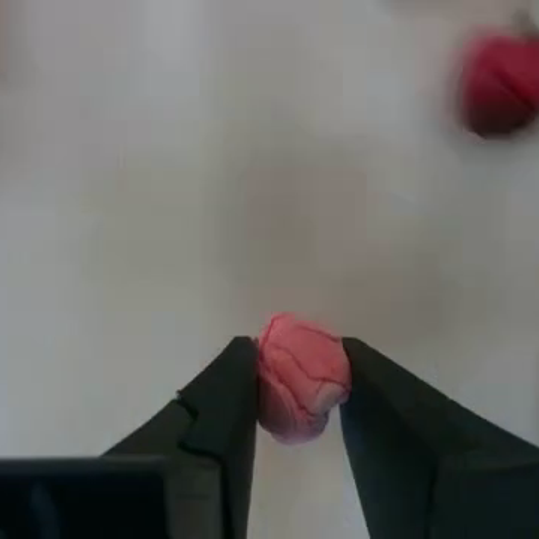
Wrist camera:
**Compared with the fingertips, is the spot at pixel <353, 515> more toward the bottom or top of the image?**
The spot at pixel <353, 515> is nearer the bottom of the image than the fingertips.

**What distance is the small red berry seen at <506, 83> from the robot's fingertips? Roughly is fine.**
Estimated at 7 cm.

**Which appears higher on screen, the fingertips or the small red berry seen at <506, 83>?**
In the photo, the small red berry seen at <506, 83> appears higher than the fingertips.

